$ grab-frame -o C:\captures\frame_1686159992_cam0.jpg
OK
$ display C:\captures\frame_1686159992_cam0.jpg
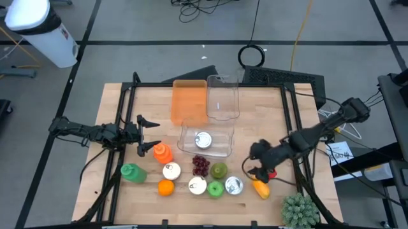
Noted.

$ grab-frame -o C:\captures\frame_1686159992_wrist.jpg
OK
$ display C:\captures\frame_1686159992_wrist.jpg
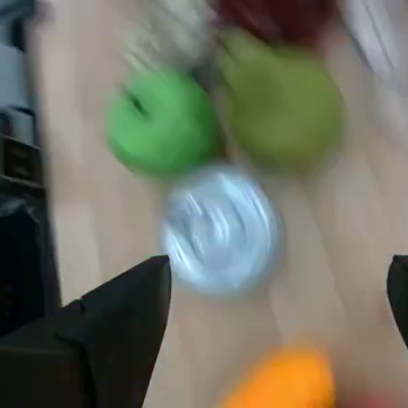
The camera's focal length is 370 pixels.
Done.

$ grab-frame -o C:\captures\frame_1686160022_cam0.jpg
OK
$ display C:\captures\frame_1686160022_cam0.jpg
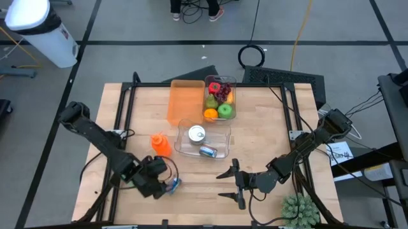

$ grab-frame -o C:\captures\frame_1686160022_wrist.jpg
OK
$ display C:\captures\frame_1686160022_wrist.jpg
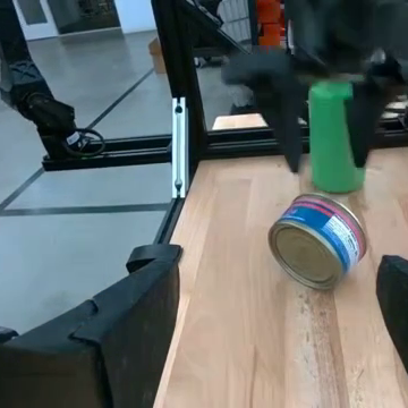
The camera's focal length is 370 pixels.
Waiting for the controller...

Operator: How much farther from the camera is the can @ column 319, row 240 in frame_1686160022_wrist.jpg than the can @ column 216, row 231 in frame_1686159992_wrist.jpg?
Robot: 6cm
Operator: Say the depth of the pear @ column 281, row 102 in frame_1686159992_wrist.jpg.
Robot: 22cm
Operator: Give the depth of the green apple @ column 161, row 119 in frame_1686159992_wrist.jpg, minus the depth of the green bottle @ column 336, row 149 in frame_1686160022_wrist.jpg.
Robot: -20cm
